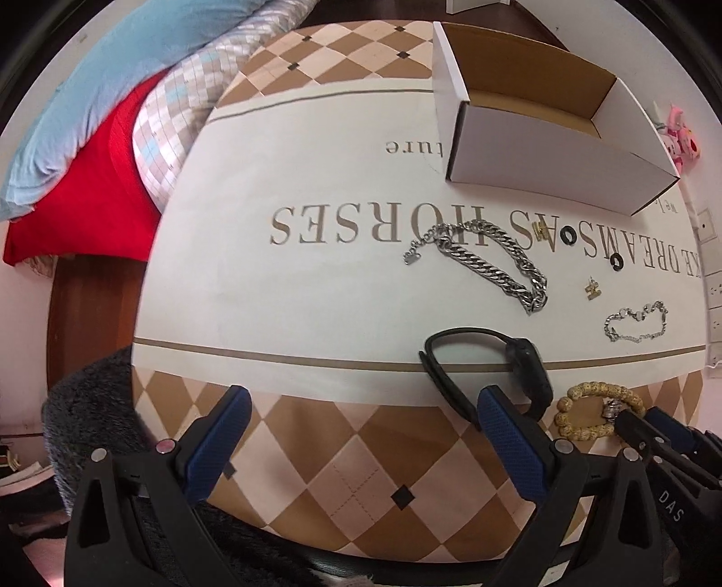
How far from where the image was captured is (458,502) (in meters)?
0.134

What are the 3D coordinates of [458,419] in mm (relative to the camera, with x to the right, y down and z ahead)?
(55, 65, 144)

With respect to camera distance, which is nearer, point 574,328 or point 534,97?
point 574,328

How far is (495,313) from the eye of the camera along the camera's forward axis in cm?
15.2

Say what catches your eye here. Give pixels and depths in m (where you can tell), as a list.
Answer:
- printed tablecloth (316, 307): 0.166 m
- open white cardboard box (542, 154): 0.122 m
- black smartwatch (528, 370): 0.119 m
- dark fuzzy seat (86, 407)
- thin silver bracelet (636, 323)
- chunky silver chain (497, 267)

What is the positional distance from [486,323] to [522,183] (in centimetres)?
10.2

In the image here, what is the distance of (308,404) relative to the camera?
0.157 metres

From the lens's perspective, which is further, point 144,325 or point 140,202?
point 140,202

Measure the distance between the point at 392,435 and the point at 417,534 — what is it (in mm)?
78

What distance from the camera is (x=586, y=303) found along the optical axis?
0.469 feet

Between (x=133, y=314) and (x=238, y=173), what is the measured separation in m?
0.866

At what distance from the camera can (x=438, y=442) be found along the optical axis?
0.470ft

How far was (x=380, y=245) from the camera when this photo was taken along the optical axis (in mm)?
167

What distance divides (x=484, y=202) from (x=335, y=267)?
10.8 centimetres

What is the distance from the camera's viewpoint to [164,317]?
18.0 cm

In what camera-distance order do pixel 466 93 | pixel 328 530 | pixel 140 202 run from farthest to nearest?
pixel 140 202 → pixel 328 530 → pixel 466 93

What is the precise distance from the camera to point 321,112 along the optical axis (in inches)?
7.64

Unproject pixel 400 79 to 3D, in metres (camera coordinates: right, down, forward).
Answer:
(0.035, -0.212, 0.192)
